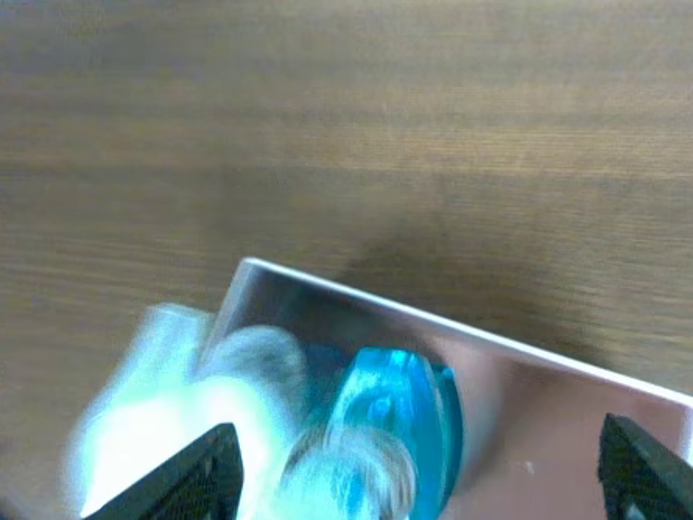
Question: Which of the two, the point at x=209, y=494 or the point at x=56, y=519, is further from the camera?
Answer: The point at x=56, y=519 is further away.

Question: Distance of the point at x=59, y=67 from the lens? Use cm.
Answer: Approximately 42.1 cm.

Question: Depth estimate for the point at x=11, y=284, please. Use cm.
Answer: It's 37.9 cm away.

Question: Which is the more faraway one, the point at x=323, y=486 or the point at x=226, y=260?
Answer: The point at x=226, y=260 sits farther back.

